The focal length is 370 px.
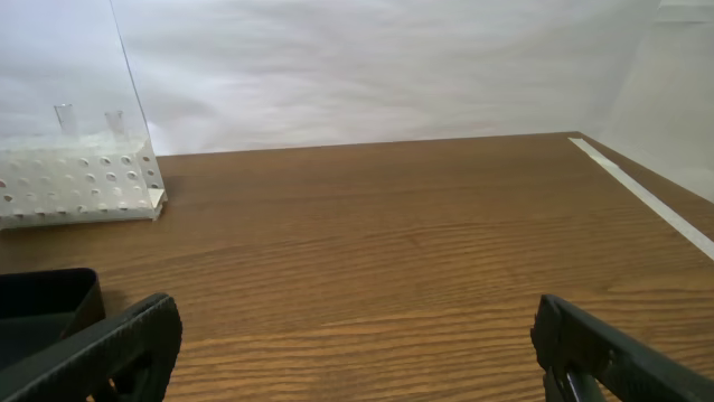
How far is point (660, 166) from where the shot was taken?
0.627 meters

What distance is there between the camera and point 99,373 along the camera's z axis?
6.9 centimetres

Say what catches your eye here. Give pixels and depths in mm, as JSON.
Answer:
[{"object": "rack", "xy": [77, 180], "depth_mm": 403}]

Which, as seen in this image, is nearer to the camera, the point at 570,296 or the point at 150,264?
the point at 570,296

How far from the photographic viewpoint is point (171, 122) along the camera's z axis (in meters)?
0.571

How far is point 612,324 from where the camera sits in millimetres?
313

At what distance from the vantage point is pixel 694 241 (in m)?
0.419

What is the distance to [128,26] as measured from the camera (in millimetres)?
496

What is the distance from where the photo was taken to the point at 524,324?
31.2 centimetres

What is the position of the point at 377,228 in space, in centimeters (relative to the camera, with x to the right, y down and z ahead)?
(2.4, 3.3, 42.9)

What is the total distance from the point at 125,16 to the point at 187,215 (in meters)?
0.289

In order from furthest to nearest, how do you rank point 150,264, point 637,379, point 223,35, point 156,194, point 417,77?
1. point 417,77
2. point 223,35
3. point 156,194
4. point 150,264
5. point 637,379

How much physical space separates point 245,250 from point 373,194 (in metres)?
0.187

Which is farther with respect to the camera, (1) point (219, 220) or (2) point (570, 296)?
(1) point (219, 220)

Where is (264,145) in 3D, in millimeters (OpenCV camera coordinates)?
(-155, -94, 616)

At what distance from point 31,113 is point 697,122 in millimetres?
1010

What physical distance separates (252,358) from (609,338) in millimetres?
264

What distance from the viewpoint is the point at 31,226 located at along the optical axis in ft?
1.388
